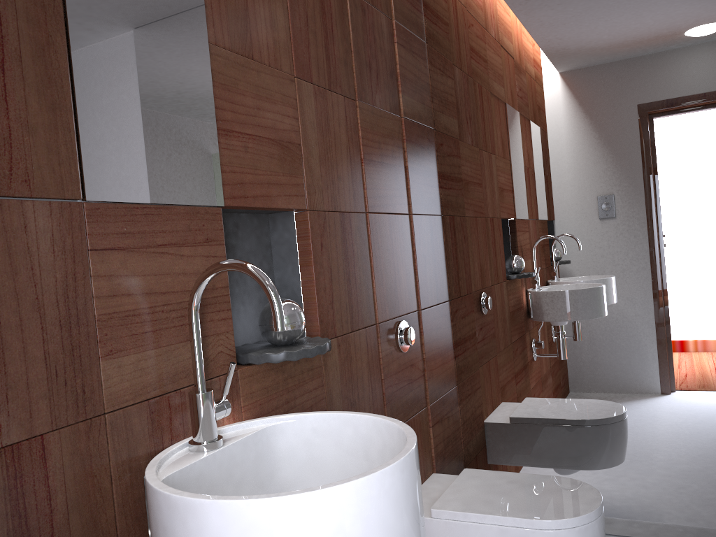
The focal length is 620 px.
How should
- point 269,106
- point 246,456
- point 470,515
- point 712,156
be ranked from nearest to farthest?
point 246,456, point 269,106, point 470,515, point 712,156

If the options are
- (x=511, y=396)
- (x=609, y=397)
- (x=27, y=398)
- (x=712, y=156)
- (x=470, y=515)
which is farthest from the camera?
(x=511, y=396)

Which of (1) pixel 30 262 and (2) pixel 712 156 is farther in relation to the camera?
(2) pixel 712 156

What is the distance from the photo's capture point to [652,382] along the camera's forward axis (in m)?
2.01

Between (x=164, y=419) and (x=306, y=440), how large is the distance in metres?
0.27

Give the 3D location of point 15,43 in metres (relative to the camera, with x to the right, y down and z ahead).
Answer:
(-0.46, -0.30, 0.84)

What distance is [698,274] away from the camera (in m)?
1.93

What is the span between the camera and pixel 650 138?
77.5 inches

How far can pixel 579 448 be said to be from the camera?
6.98ft

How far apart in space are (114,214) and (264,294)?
0.57 meters

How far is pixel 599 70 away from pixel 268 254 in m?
1.28

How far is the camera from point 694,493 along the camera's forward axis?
1.98 metres

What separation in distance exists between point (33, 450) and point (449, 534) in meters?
1.20

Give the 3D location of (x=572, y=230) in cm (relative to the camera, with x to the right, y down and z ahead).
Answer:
(72, -13, 209)

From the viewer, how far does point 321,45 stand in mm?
1598

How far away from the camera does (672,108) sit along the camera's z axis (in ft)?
6.36

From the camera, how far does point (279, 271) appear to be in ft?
5.02

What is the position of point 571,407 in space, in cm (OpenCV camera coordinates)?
(73, 48, 213)

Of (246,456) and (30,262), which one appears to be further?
(246,456)

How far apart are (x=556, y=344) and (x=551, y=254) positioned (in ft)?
1.02

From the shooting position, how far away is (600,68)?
6.64 ft

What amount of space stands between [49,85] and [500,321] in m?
1.71
